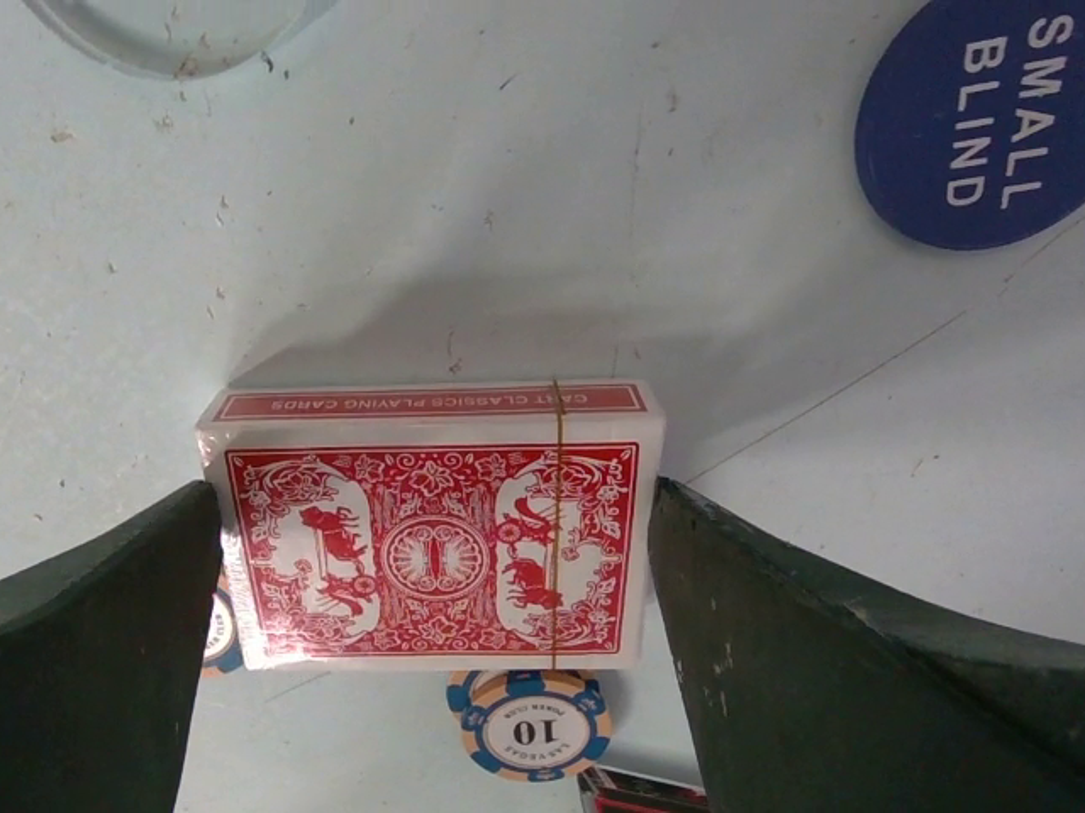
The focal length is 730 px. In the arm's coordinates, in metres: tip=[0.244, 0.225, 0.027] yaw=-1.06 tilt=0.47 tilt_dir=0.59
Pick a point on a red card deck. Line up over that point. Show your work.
Red card deck: pixel (439, 507)
Going straight down, the gripper lands at: (435, 493)
Gap right in the image ≈ 0.002 m
Gap up in the image ≈ 0.001 m
Image right, in the arm's axes = (cos(yaw), sin(yaw)) = (cos(-1.06), sin(-1.06)) = (0.489, -0.872)
Image up, in the arm's axes = (-sin(yaw), cos(yaw)) = (0.872, 0.489)
Move = gap right × image right + gap up × image up = 0.002 × (0.489, -0.872) + 0.001 × (0.872, 0.489) = (0.002, -0.001) m
Target = tip + move = (0.244, 0.225) + (0.002, -0.001) = (0.246, 0.224) m
Distance to move = √(0.002² + (-0.001)²) = 0.002 m
Lined up to begin with (within 0.02 m)? 0.002 < 0.02, so yes
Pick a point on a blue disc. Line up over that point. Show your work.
Blue disc: pixel (1004, 110)
Going straight down, the gripper lands at: (435, 493)
Gap right in the image ≈ 0.098 m
Gap up in the image ≈ 0.073 m
Image right, in the arm's axes = (cos(yaw), sin(yaw)) = (cos(-1.06), sin(-1.06)) = (0.489, -0.872)
Image up, in the arm's axes = (-sin(yaw), cos(yaw)) = (0.872, 0.489)
Move = gap right × image right + gap up × image up = 0.098 × (0.489, -0.872) + 0.073 × (0.872, 0.489) = (0.112, -0.050) m
Target = tip + move = (0.244, 0.225) + (0.112, -0.050) = (0.356, 0.175) m
Distance to move = √(0.112² + (-0.050)²) = 0.123 m
Lined up to begin with (within 0.02 m)? 0.123 ≥ 0.02, so no
